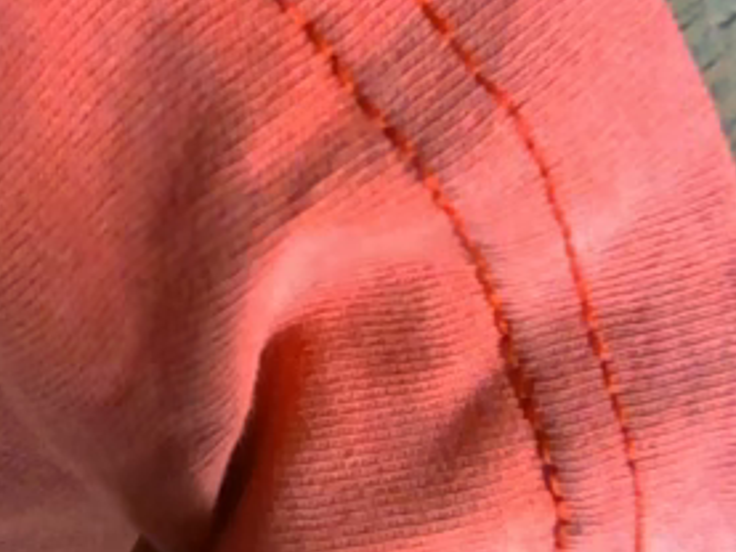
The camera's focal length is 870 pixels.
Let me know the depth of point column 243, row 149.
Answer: around 2.4 inches
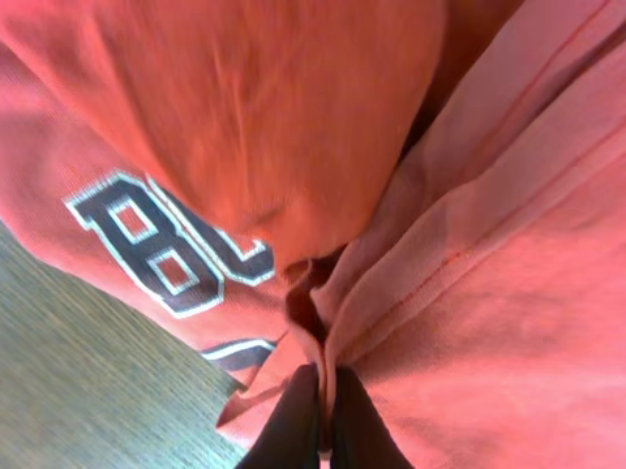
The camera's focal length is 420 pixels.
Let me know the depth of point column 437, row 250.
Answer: around 3.8 inches
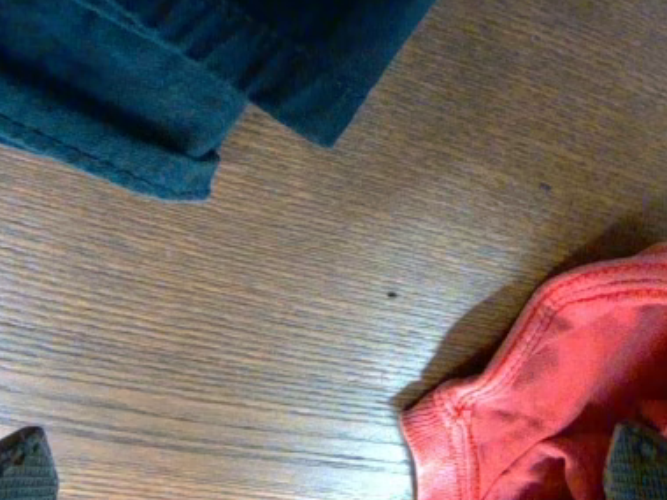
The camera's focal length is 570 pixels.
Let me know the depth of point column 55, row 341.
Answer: around 6.2 inches
